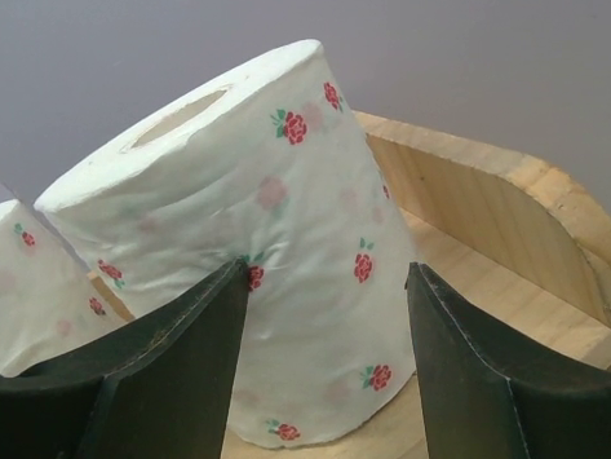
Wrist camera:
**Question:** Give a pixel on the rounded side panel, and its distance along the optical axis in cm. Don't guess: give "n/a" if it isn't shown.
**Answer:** column 513, row 219, 18 cm

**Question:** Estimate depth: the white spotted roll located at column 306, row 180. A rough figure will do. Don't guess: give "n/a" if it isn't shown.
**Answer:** Around 15 cm.

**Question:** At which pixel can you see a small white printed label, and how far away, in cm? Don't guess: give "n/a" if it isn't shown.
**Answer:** n/a

